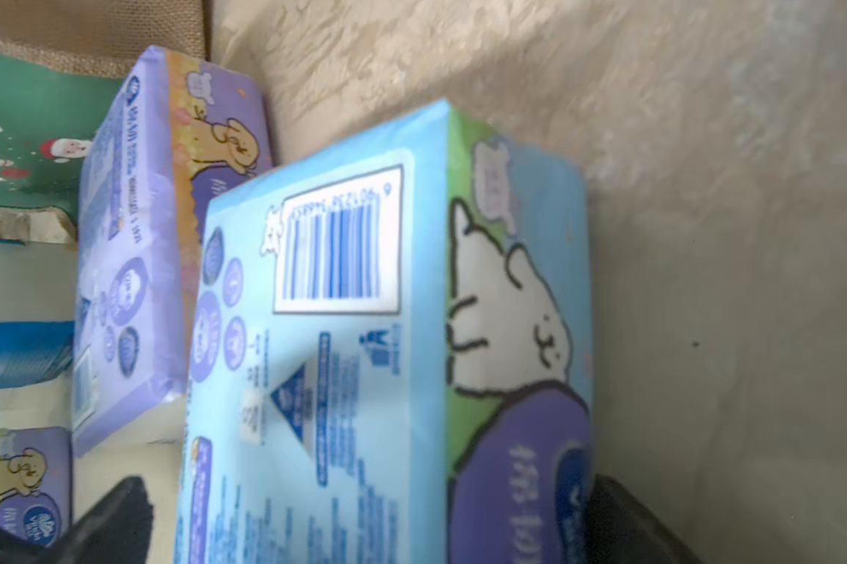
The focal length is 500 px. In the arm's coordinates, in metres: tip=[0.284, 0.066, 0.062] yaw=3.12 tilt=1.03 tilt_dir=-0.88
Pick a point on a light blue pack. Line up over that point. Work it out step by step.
Light blue pack: at (388, 465)
Spot straight below the gripper: (371, 511)
Gap right in the image: about 0.012 m
Gap up in the image: about 0.010 m
Image right, in the arm's axes = (cos(yaw), sin(yaw)) = (cos(3.12), sin(3.12)) = (-1.000, 0.022)
Image up, in the arm's axes = (-sin(yaw), cos(yaw)) = (-0.022, -1.000)
Move = gap right * image right + gap up * image up = 0.012 * (-1.000, 0.022) + 0.010 * (-0.022, -1.000) = (-0.012, -0.010) m
Target = tip + move = (0.284, 0.066) + (-0.012, -0.010) = (0.272, 0.056) m
Length of the move = sqrt((-0.012)^2 + (-0.010)^2) = 0.016 m
Lined up before moving (within 0.02 m)? 0.016 < 0.02, so yes
